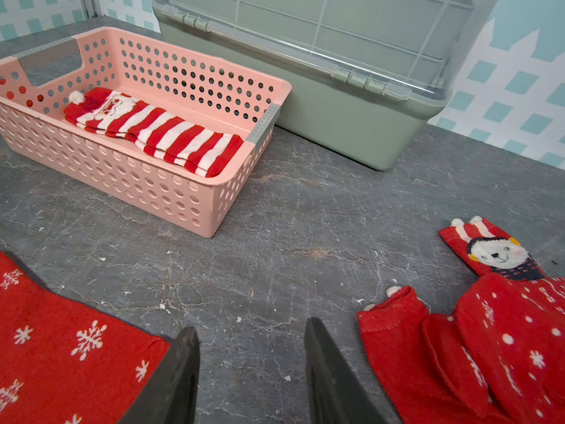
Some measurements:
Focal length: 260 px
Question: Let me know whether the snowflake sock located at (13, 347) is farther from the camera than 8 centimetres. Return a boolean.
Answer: true

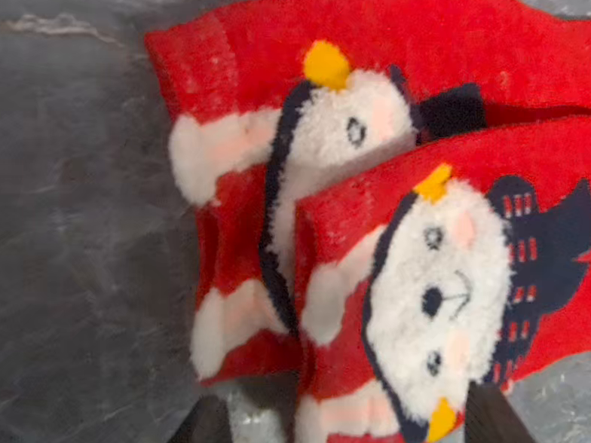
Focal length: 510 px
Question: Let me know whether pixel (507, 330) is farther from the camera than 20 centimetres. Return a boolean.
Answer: false

